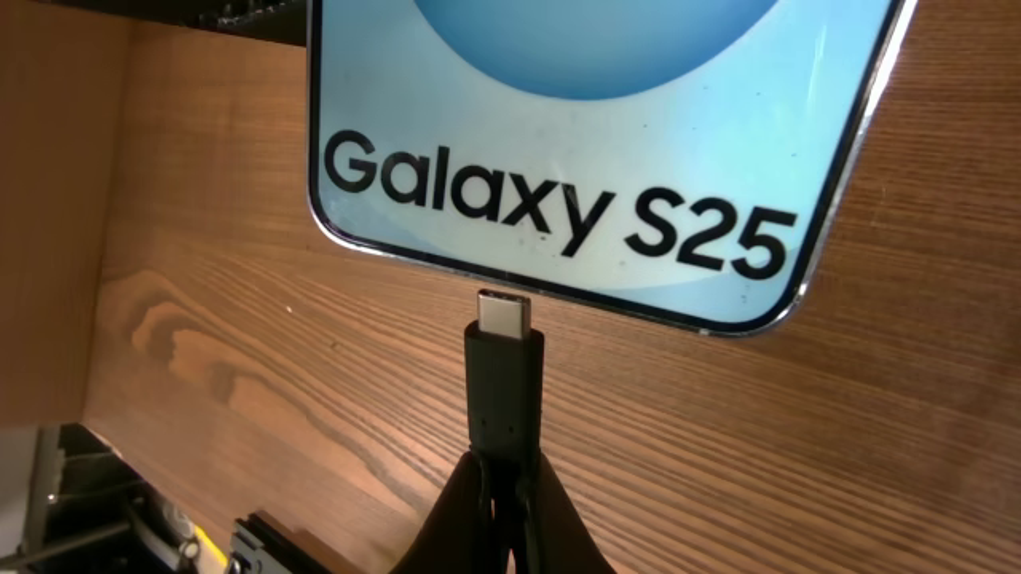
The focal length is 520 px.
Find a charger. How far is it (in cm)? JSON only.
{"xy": [506, 383], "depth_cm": 8.5}
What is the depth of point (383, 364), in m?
0.406
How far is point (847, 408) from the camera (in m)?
0.247
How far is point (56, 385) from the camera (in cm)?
67.5
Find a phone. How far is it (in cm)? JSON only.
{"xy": [591, 128], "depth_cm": 6.3}
